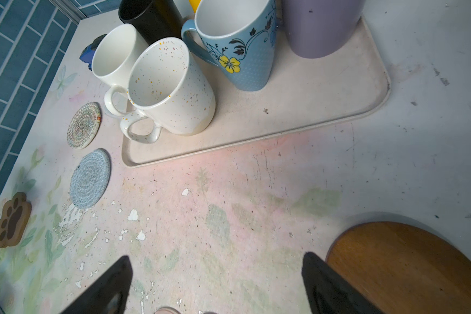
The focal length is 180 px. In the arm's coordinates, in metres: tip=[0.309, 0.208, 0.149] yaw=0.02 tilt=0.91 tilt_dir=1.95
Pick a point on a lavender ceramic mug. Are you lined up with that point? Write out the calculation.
Lavender ceramic mug: pixel (321, 12)
Where the gripper would land if lowered straight down: (261, 245)
Offset right in the image: about 0.093 m
Offset up in the image: about 0.204 m
Image right, in the arm's axes = (cos(yaw), sin(yaw)) = (cos(0.02), sin(0.02)) = (1.000, 0.020)
Image up, in the arm's axes = (-sin(yaw), cos(yaw)) = (-0.020, 1.000)
Move = offset right * image right + offset up * image up = 0.093 * (1.000, 0.020) + 0.204 * (-0.020, 1.000) = (0.089, 0.206) m
Target = tip + move = (0.309, 0.208) + (0.089, 0.206) = (0.398, 0.414) m
Length of the move = sqrt(0.089^2 + 0.206^2) = 0.224 m
Lined up (within 0.02 m)? 0.224 >= 0.02, so no
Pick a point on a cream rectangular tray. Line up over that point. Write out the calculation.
Cream rectangular tray: pixel (332, 89)
Where the gripper would land if lowered straight down: (261, 245)
Offset right in the image: about 0.102 m
Offset up in the image: about 0.164 m
Image right, in the arm's axes = (cos(yaw), sin(yaw)) = (cos(0.02), sin(0.02)) = (1.000, 0.020)
Image up, in the arm's axes = (-sin(yaw), cos(yaw)) = (-0.020, 1.000)
Move = offset right * image right + offset up * image up = 0.102 * (1.000, 0.020) + 0.164 * (-0.020, 1.000) = (0.099, 0.166) m
Target = tip + move = (0.309, 0.208) + (0.099, 0.166) = (0.408, 0.374) m
Length of the move = sqrt(0.099^2 + 0.166^2) = 0.193 m
Lined up before moving (within 0.02 m)? 0.193 >= 0.02, so no
